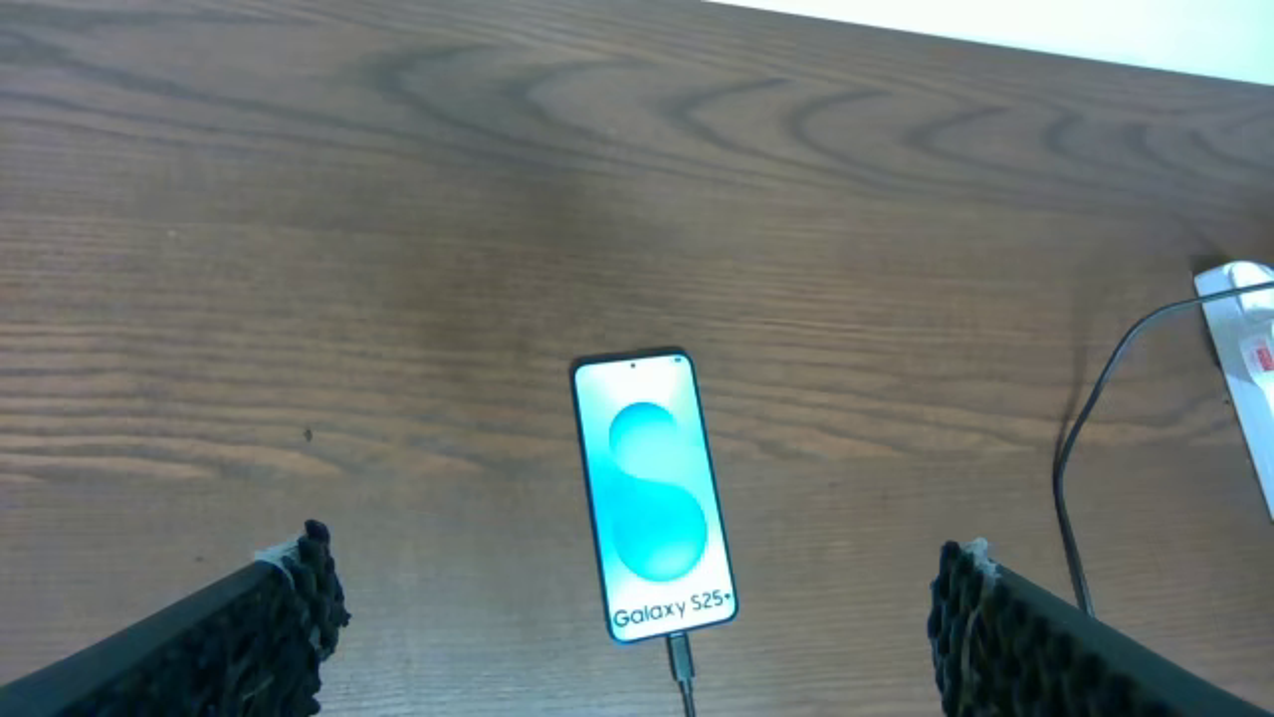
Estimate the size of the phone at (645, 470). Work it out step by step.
True span: about 15.7 cm
Endpoints: (624, 353), (675, 629)
Apparent span = sqrt((675 - 624)^2 + (629 - 353)^2) = 281 px
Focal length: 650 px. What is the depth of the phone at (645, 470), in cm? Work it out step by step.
Distance = focal length * true span / apparent span = 650 * 15.7 / 281 = 36.3 cm
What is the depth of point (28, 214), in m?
0.342
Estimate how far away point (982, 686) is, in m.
0.088
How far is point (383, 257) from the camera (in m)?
0.379
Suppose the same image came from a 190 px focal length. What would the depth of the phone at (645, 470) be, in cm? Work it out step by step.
Distance = focal length * true span / apparent span = 190 * 15.7 / 281 = 10.6 cm
